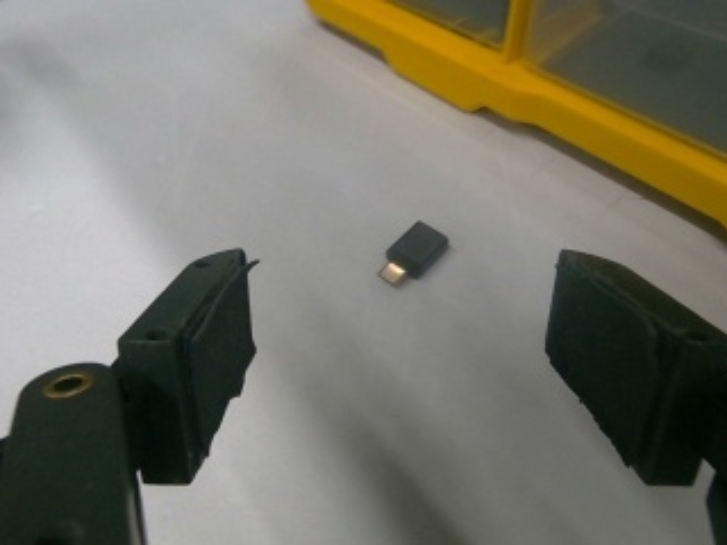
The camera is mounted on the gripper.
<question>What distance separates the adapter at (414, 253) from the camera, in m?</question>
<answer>Roughly 0.174 metres</answer>
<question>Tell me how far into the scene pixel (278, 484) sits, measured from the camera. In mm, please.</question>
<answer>Roughly 137 millimetres</answer>
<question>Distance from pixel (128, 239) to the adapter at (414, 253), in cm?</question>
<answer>Roughly 11.4 centimetres</answer>
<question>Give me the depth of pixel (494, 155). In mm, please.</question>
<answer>Roughly 207 millimetres</answer>
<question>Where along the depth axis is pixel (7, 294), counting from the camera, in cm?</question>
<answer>Roughly 18.4 centimetres</answer>
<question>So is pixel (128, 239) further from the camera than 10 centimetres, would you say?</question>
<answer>Yes</answer>
